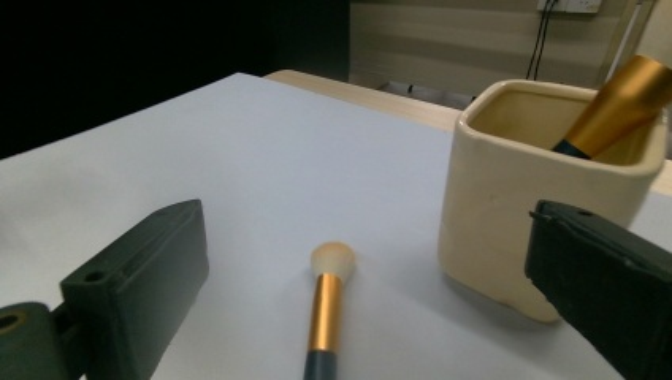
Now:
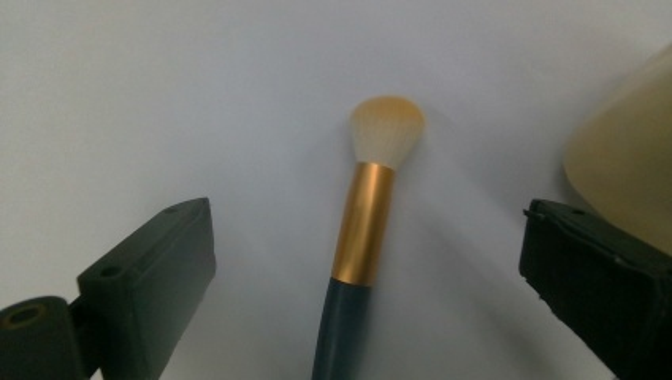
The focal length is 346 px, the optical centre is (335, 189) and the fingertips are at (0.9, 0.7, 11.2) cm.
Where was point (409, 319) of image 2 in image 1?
out of view
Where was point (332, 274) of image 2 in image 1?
[308, 350]
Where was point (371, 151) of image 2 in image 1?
[324, 266]
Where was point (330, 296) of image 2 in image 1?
[309, 364]
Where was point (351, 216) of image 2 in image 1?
[317, 304]
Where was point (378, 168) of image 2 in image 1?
[330, 276]
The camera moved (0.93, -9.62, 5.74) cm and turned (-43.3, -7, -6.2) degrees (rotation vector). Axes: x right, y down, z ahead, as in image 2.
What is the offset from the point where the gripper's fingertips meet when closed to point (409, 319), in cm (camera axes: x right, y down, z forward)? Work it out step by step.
Match in image 1: out of view, so can't triangulate
Depth ≈ 13.8 cm
Right of the camera = (x − centre x) × depth / focal length = (409 − 335) × 13.8 / 346 = 3.0 cm
Down from the camera = (y − centre y) × depth / focal length = (319 − 189) × 13.8 / 346 = 5.2 cm
From the fingertips = (right, down, depth) − fingertips = (3.0, 5.2, 13.8) − (0.9, 0.7, 11.2) = (2.1, 4.5, 2.6) cm
Between the fingers? no
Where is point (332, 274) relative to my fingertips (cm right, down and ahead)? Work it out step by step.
Match in image 1: (308, 350)
Lens distortion: small
Corrected for the turn = (308, 350) rotated by (43.3, 7, 6.2) degrees = (351, 73)
Disparity in y = 73 − 274 = -201 px
Pixels from centre = 73 − 189 = -116 px
Depth = (focal length × move down − pixels from centre × move ahead) / disparity = (346 × (-9.62) − (-116) × 5.74) / (-201) = (-3328.52 − (-665.84)) / (-201) = -2662.68 / (-201) = 13.2 cm
Right of the camera = (x − centre x) × depth / focal length = (332 − 335) × 13.2 / 346 = -0.1 cm
Down from the camera = (y − centre y) × depth / focal length = (274 − 189) × 13.2 / 346 = 3.2 cm
From the fingertips = (right, down, depth) − fingertips = (-0.1, 3.2, 13.2) − (0.9, 0.7, 11.2) = (-1.0, 2.5, 2.0) cm
Between the fingers? no
